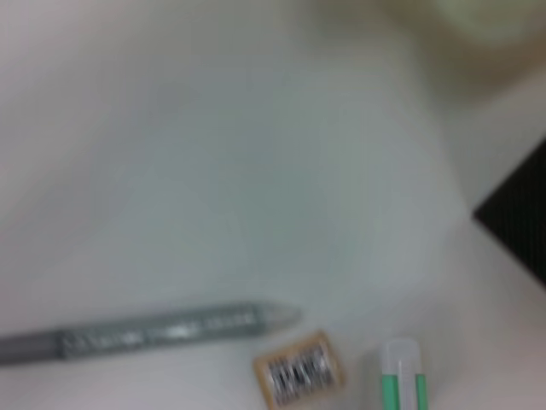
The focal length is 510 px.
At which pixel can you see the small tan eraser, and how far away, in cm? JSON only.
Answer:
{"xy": [300, 369], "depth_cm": 20.5}

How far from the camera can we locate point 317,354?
207 mm

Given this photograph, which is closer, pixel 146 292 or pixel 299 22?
pixel 146 292

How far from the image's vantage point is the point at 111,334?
0.212m

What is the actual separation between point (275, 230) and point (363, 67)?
9.2cm

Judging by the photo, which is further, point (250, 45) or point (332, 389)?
point (250, 45)

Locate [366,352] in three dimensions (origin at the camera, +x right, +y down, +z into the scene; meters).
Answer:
(0.037, 0.061, 0.217)

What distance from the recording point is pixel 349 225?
233mm

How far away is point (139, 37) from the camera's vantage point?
0.862 ft

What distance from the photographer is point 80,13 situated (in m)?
0.267

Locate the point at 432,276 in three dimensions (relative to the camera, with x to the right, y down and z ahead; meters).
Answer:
(0.067, 0.030, 0.225)

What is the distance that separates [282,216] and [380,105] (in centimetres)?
7.2

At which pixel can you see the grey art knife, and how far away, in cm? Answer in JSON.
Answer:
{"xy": [153, 330], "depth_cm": 21.2}

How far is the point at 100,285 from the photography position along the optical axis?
0.751 feet

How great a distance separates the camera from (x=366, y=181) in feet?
0.782

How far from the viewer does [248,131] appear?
0.247 meters

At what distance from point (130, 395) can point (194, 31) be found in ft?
0.571

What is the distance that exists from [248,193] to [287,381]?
84 mm
